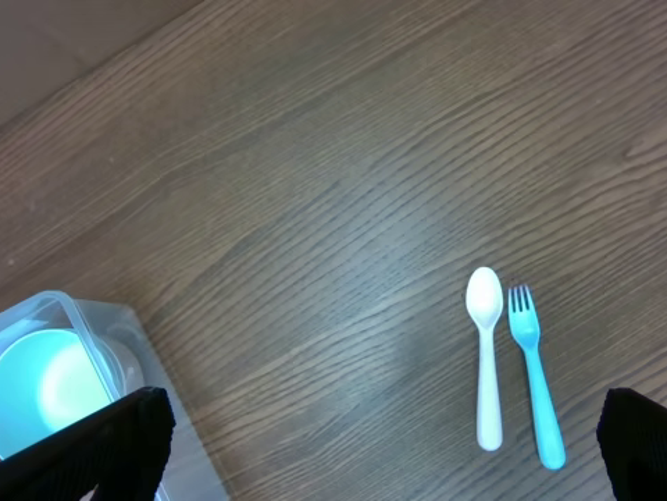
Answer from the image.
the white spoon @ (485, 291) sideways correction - right 9.4 centimeters
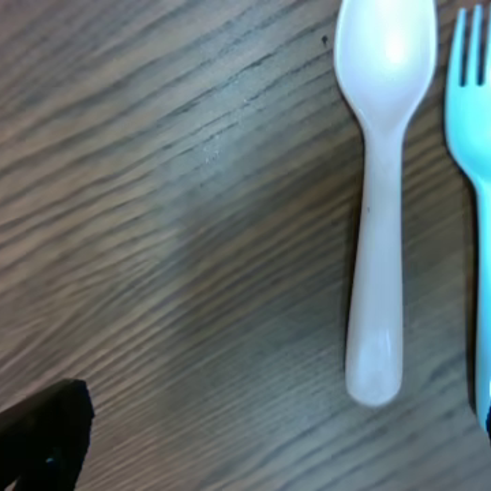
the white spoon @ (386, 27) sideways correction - right 3.2 centimeters
